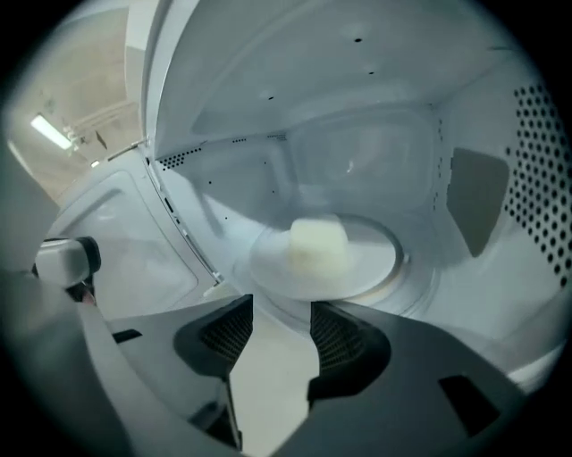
Question: Judging from the image, how far is the spot at (x=365, y=169) from the spot at (x=257, y=190) in meters?
Answer: I get 0.210 meters.

Question: Can you estimate how far the spot at (x=381, y=175) is from the spot at (x=351, y=177) in meters?
Answer: Roughly 0.056 meters in a straight line.

Question: Which one's further back, the spot at (x=351, y=177) or the spot at (x=381, y=175)?
Answer: Looks like the spot at (x=351, y=177).

Question: distance from the spot at (x=230, y=271) to the spot at (x=237, y=277) in meters?
Answer: I get 0.021 meters.

Question: i need the depth for the spot at (x=365, y=169)
Measure in meters.
Answer: Roughly 0.217 meters from the viewpoint.

Question: Okay, the spot at (x=257, y=190) versus the spot at (x=230, y=271): which one's closer to the camera?
Answer: The spot at (x=230, y=271) is closer to the camera.

Question: i need the depth for the spot at (x=374, y=153)
Measure in meters.
Answer: About 0.195 meters.

